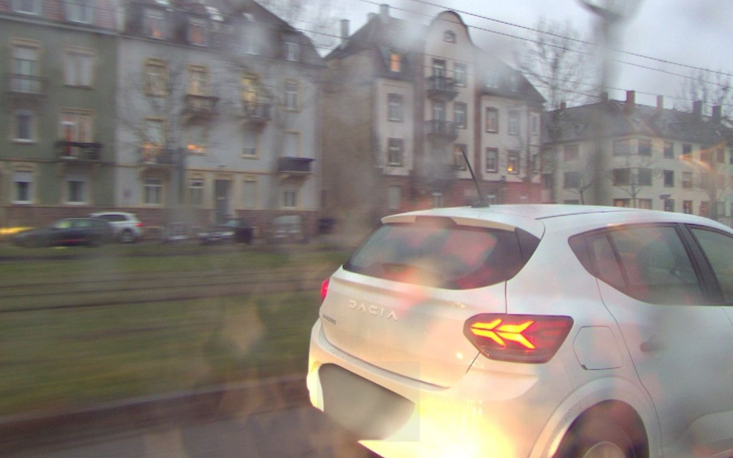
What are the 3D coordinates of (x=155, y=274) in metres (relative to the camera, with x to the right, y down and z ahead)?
(-4.06, 0.85, 11.08)

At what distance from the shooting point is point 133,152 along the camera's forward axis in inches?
1391

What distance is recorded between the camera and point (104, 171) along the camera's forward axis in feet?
113

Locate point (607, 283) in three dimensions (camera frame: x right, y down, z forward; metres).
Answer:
(1.14, 0.25, 2.99)

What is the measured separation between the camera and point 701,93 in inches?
1320

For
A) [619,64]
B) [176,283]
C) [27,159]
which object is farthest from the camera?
[27,159]

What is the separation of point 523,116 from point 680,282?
55660mm

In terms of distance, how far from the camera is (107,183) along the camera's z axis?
113 feet

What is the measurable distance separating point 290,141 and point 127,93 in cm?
1183

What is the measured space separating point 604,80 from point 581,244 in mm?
6820

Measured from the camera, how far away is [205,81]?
38131 mm

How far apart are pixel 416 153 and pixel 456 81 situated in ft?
24.9

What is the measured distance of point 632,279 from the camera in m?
2.91

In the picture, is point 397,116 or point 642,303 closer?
point 642,303

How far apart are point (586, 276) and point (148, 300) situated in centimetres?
626

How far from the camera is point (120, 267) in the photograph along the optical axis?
1285 centimetres

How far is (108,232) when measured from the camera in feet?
88.2

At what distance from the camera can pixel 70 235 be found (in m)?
25.9

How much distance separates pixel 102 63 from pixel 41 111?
462cm

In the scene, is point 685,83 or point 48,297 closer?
point 48,297

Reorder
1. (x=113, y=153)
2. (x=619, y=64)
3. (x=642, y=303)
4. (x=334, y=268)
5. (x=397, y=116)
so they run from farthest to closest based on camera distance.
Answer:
(x=397, y=116) → (x=113, y=153) → (x=619, y=64) → (x=642, y=303) → (x=334, y=268)

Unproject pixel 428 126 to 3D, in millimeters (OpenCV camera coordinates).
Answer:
(4941, -8120, 49145)

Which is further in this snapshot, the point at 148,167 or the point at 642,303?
the point at 148,167
